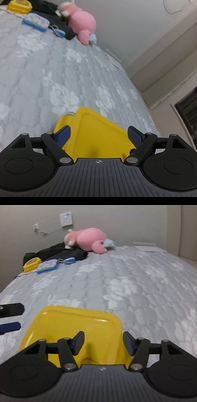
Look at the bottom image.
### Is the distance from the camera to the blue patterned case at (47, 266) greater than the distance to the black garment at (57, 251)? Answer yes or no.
No

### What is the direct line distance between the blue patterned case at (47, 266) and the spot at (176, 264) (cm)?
My estimate is 86 cm.

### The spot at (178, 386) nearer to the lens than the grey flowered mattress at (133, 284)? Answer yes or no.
Yes

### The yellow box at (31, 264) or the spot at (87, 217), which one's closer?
It's the yellow box at (31, 264).

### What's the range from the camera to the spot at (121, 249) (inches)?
Roughly 36 in.

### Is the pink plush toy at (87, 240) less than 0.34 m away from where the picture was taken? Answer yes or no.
No

